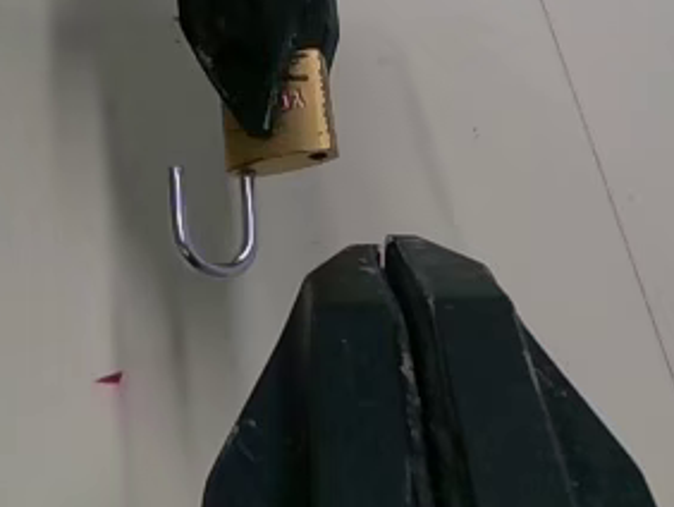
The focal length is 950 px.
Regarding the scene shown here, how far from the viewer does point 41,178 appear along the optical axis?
0.25 meters

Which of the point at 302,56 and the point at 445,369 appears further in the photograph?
the point at 302,56

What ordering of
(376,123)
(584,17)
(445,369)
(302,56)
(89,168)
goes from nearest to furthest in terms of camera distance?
(445,369) → (302,56) → (89,168) → (376,123) → (584,17)

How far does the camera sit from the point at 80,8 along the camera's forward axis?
0.28 metres

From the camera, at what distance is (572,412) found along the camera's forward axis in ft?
0.24

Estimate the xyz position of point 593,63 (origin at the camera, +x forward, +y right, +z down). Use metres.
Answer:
(0.450, 0.122, -0.091)

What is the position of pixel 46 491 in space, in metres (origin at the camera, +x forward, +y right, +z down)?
(0.209, -0.064, 0.052)

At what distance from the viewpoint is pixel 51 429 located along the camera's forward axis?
21.7cm

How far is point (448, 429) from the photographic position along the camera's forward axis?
6.8 centimetres

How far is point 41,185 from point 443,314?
0.19 metres

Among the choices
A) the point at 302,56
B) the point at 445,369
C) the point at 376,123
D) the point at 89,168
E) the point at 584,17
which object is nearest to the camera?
the point at 445,369

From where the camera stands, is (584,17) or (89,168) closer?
(89,168)

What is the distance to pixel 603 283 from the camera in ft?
1.21

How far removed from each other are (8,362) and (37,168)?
0.06 metres

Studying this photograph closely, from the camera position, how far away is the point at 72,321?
0.23m

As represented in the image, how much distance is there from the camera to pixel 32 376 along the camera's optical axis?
0.721ft

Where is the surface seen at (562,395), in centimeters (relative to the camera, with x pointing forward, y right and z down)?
(7.4, 1.7, 1.1)

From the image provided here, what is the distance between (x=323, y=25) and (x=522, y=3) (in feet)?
0.87

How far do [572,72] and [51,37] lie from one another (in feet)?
0.83

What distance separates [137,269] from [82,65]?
0.07m

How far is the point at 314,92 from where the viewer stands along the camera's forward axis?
0.19 meters

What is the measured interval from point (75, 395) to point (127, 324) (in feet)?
0.08
